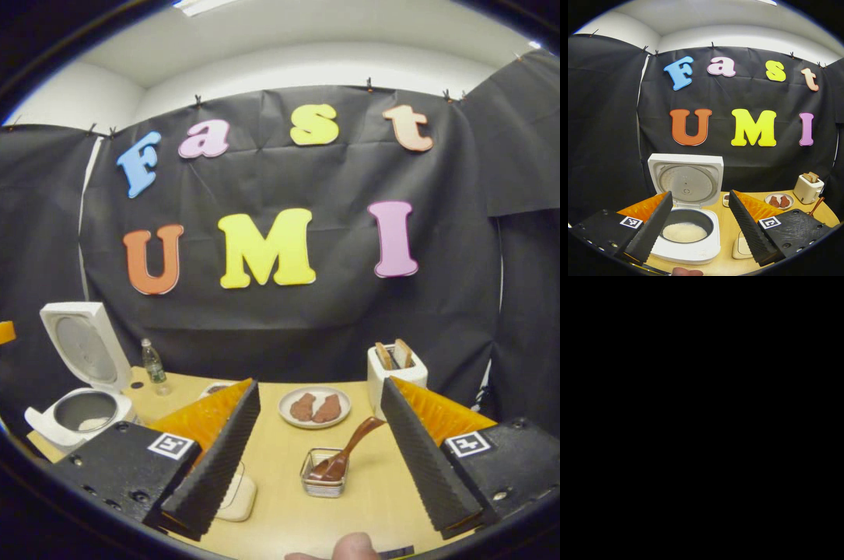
Question: For the wooden table seen at (281, 460) and the spot at (333, 157), which is farther from the camera? Answer in a sentence.
Answer: The spot at (333, 157) lies farther out.

Question: distance camera the spot at (462, 387)
Answer in millimetres. No need to be exact. Answer in a sentence.
Answer: The depth is 765mm.

Question: What's the length of the vector from the wooden table seen at (281, 460) to the spot at (149, 131)? Answer in millimetres. No need to be exact. Tell me briefly.
Answer: 1535mm or so.

